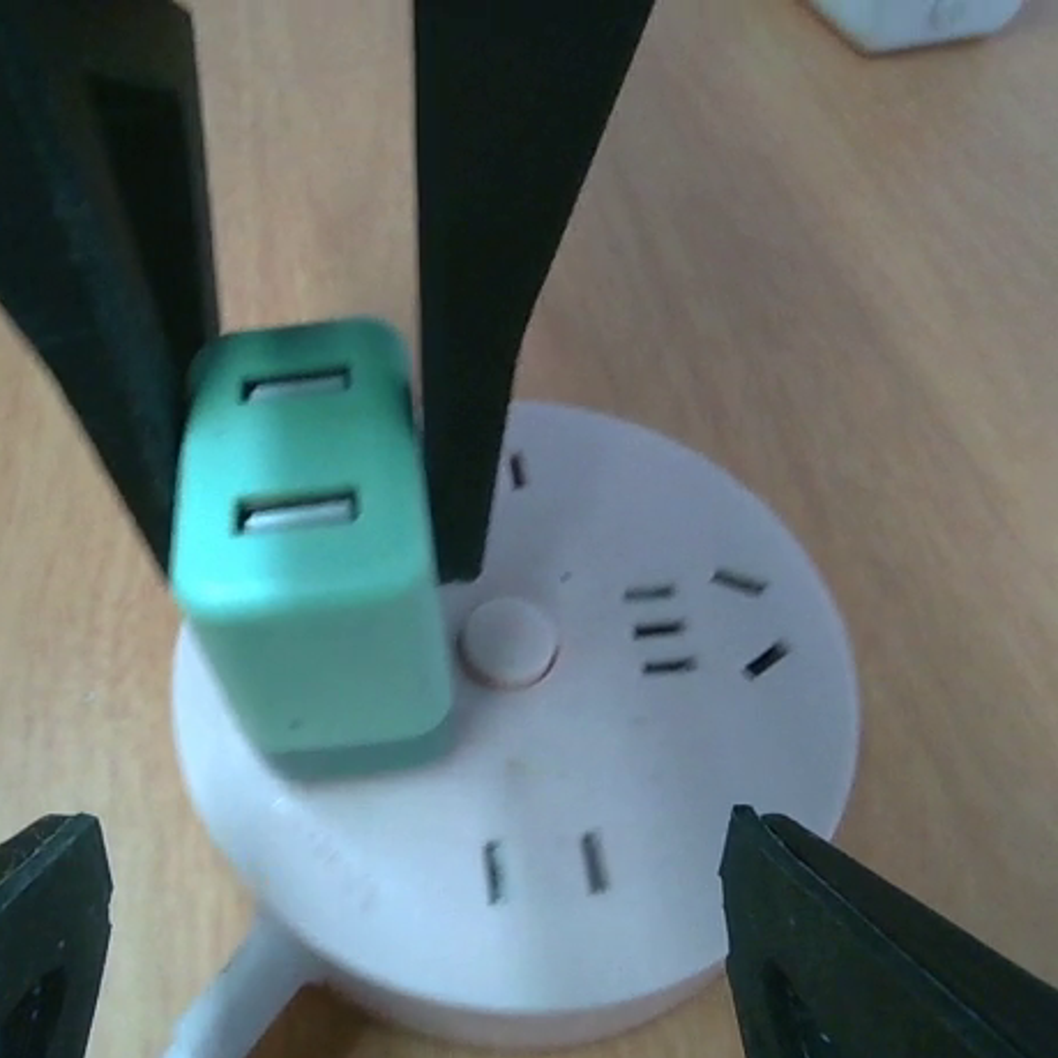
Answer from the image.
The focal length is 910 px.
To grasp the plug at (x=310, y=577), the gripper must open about 1.0 inches.
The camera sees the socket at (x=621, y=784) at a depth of 4.7 inches.
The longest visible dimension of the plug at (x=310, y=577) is 2.0 inches.
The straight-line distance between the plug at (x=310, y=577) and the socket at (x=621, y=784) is 2.2 inches.
